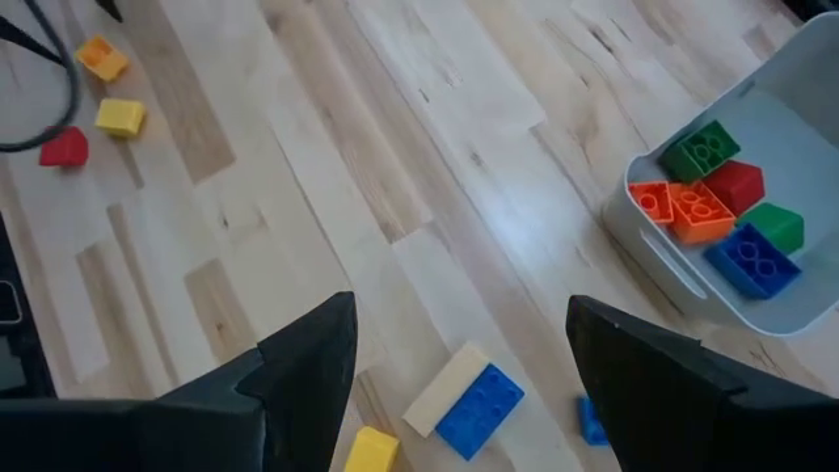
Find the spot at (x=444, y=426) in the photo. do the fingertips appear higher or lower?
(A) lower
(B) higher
(B) higher
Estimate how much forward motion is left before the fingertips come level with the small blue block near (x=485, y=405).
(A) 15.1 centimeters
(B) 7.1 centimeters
(A) 15.1 centimeters
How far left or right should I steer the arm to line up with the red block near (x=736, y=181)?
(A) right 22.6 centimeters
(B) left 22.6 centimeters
(A) right 22.6 centimeters
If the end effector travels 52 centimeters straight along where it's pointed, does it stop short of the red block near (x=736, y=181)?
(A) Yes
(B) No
(B) No
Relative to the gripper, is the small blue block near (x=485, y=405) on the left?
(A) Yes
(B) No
(B) No
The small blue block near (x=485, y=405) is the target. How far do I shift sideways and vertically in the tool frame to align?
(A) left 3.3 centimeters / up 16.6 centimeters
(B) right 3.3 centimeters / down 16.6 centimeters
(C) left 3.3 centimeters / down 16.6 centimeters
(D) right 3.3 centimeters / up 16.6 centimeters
(B) right 3.3 centimeters / down 16.6 centimeters
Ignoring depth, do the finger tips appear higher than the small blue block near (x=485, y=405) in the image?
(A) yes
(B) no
(A) yes
